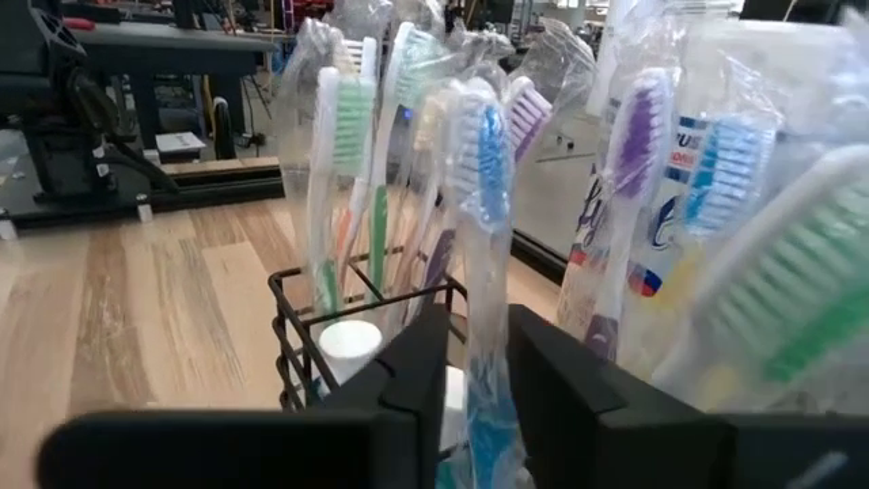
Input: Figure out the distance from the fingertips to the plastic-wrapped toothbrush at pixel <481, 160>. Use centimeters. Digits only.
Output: 4.0
